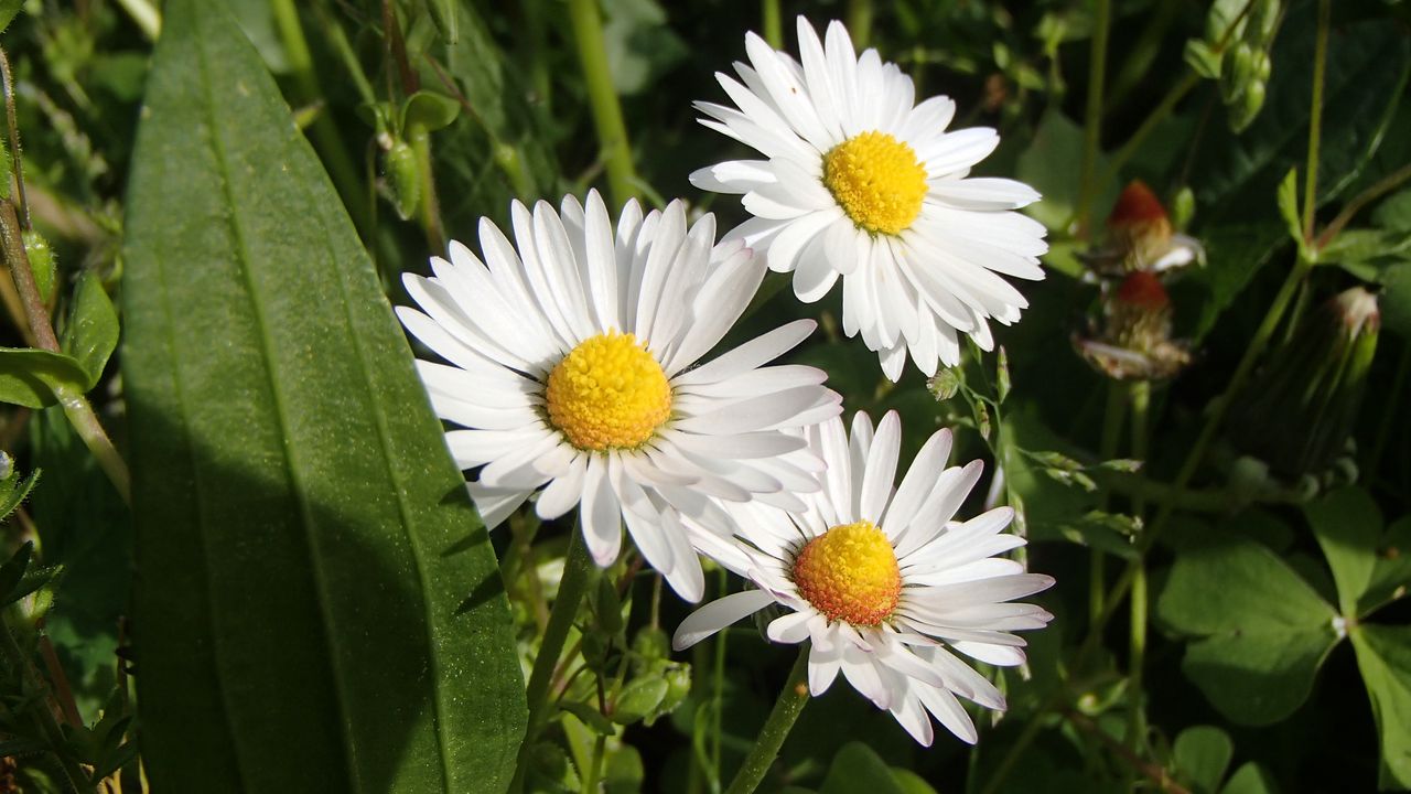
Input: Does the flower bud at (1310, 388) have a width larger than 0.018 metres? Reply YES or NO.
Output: NO
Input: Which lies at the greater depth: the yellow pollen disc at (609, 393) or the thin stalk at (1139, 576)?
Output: the thin stalk
